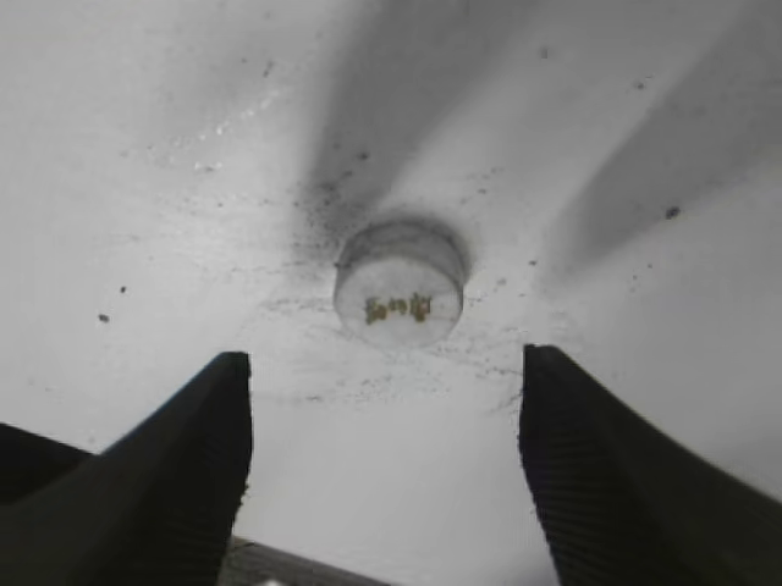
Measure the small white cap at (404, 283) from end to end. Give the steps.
True size: about 2.8 cm
Endpoints: (335, 283), (464, 283)
Size in pixels = 464 - 335 = 129 px
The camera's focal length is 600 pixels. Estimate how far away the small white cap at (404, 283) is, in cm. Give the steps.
Depth = focal length * true size / size in pixels = 600 * 2.8 / 129 = 13.0 cm
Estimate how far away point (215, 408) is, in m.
0.10
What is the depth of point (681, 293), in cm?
13.7
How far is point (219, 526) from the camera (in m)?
0.10
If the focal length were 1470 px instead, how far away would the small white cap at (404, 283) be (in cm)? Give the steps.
Depth = focal length * true size / size in pixels = 1470 * 2.8 / 129 = 31.9 cm
